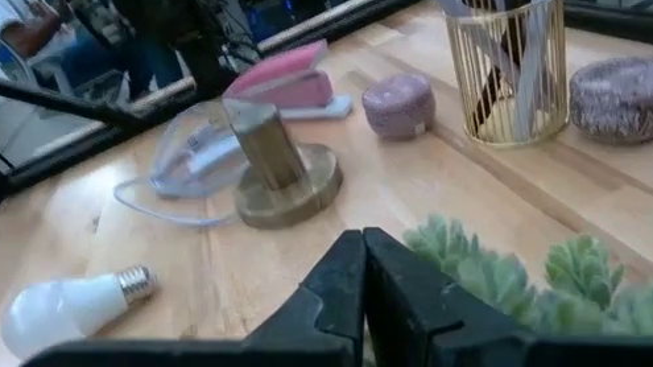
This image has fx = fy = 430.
How much further from the lens than the point at x=190, y=244 is the point at x=222, y=77?
Answer:
about 27.2 cm
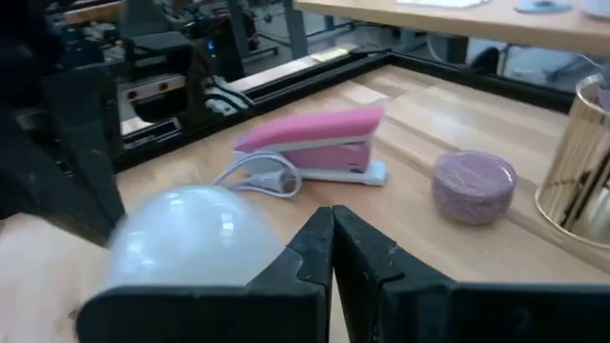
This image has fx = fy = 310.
How much further from the lens than the point at x=312, y=57 is the point at x=239, y=69?
Answer:
about 186.1 cm
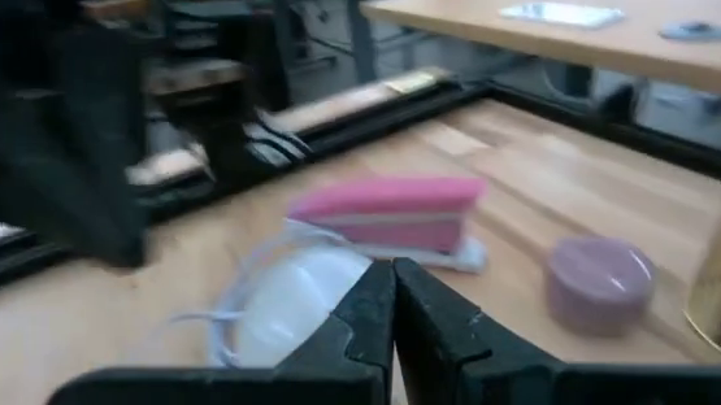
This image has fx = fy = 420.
How much further from the lens than the point at x=496, y=135 is the point at x=392, y=52?
Answer:
about 204.9 cm
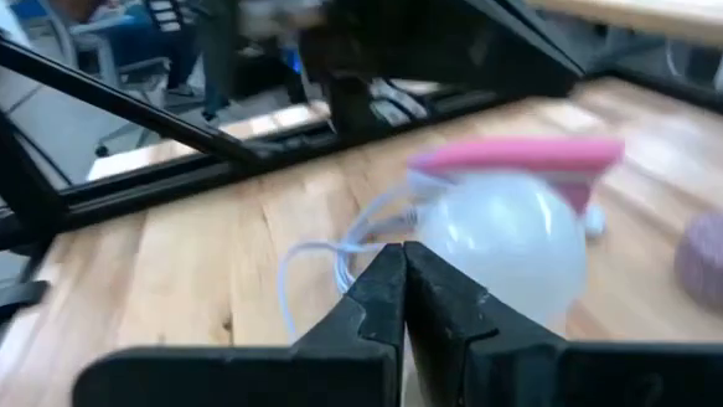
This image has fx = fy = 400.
How much further from the lens than the point at x=375, y=3 is the point at x=316, y=261?
Answer:
about 17.7 cm
